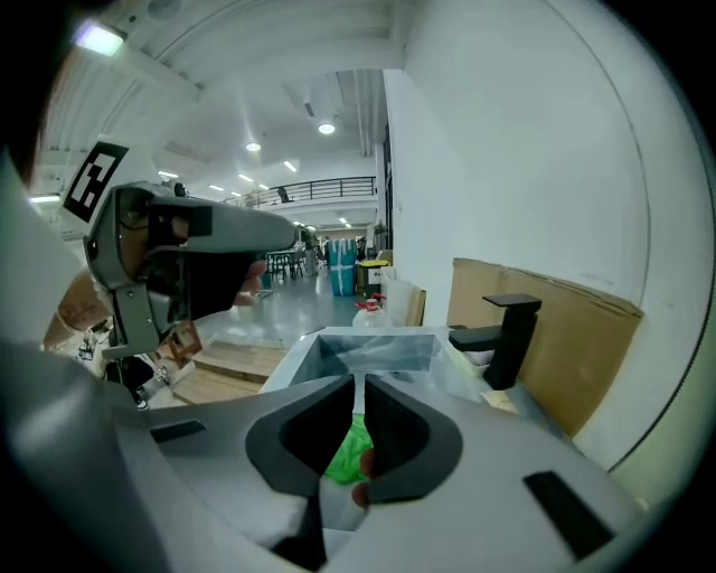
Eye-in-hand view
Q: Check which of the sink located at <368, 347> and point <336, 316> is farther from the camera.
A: Point <336, 316>.
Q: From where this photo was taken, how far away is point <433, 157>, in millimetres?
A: Roughly 755 millimetres.
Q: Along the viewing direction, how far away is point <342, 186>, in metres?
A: Roughly 5.650 metres.
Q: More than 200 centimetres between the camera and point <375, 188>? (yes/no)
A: Yes.
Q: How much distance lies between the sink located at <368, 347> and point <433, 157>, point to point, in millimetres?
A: Roughly 1031 millimetres.
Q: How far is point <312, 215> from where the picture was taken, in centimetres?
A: Roughly 595.5 centimetres.
